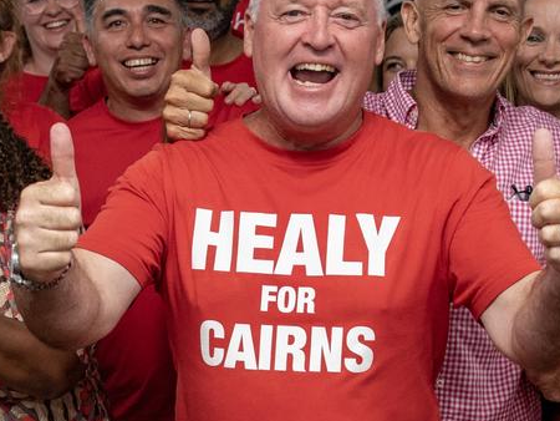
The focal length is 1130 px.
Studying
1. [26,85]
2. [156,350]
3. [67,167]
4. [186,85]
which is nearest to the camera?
[67,167]

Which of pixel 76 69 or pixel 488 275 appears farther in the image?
pixel 76 69

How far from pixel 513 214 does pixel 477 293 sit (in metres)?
0.60

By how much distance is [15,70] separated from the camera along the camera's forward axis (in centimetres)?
338

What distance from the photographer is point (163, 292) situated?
2.06 m

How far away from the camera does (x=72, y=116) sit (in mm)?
3733

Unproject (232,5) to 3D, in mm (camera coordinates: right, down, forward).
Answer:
(-162, -692, 3822)

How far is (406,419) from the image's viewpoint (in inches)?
77.0

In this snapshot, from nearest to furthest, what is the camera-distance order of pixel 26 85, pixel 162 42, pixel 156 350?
pixel 156 350
pixel 162 42
pixel 26 85

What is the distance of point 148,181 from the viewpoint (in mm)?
2024

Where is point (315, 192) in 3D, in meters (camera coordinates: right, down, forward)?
(0.06, -0.03, 2.02)

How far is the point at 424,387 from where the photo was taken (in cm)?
199

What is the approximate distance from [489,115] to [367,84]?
0.68 m

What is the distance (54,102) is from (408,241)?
2.05 metres

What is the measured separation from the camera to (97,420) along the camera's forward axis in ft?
8.34

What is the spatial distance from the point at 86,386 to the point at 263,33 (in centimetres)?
93

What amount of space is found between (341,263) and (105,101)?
1.63 m

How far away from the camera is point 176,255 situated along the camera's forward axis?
1.99m

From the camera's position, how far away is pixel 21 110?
320 centimetres

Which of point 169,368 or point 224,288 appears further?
point 169,368

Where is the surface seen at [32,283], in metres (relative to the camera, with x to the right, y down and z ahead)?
(-0.37, 0.11, 1.70)

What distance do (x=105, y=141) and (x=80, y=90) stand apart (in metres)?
0.64

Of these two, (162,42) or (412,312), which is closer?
(412,312)
